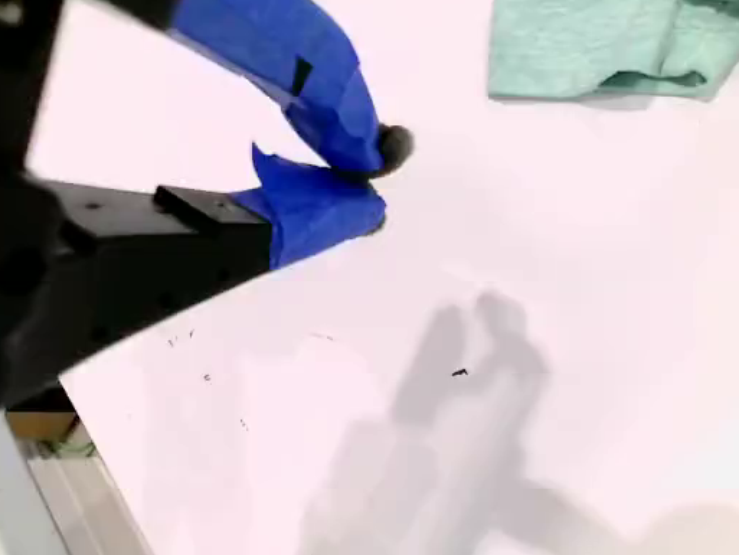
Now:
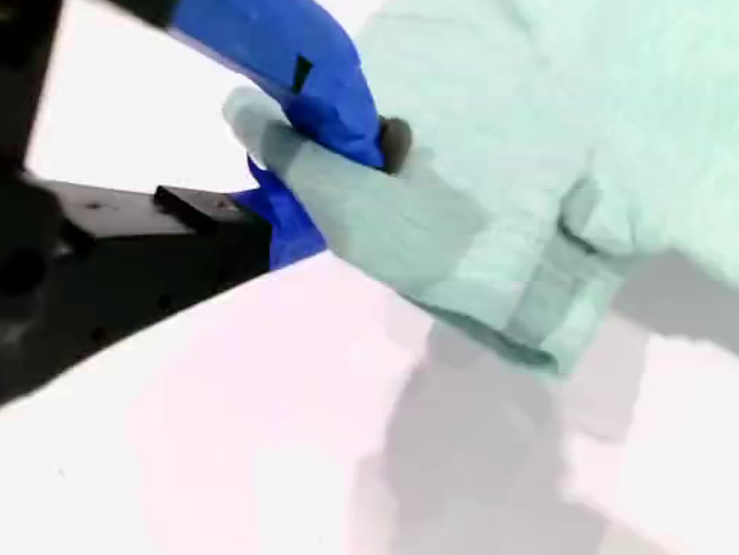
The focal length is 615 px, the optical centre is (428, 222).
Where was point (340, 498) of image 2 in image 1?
[330, 269]
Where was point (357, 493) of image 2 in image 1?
[345, 267]
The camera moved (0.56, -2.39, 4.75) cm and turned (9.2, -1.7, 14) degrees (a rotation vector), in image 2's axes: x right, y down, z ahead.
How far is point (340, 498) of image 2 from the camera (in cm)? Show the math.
Same point in image 1: (330, 269)
Lens distortion: too large to triangulate
Depth ~ 18.6 cm
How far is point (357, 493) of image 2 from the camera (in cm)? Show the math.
Same point in image 1: (345, 267)
Lens distortion: too large to triangulate
Depth ~ 18.1 cm
